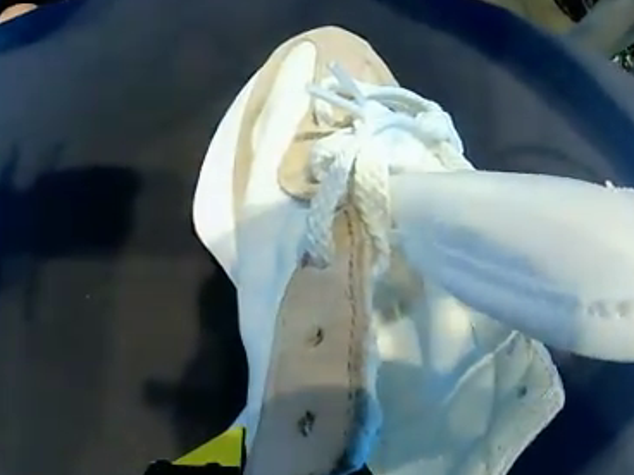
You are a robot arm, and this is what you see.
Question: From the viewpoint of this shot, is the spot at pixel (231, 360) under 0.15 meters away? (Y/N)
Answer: N.

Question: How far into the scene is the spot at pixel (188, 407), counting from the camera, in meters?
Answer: The camera is 0.188 meters from the spot at pixel (188, 407).

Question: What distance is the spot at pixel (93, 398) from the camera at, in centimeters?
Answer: Somewhere near 18.4 centimeters.

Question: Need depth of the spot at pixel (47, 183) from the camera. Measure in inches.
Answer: That's 8.5 inches.

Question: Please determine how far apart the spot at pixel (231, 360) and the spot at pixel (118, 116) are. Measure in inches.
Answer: The distance is about 7.6 inches.

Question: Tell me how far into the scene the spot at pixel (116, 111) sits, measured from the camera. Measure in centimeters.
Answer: Close to 23.1 centimeters.

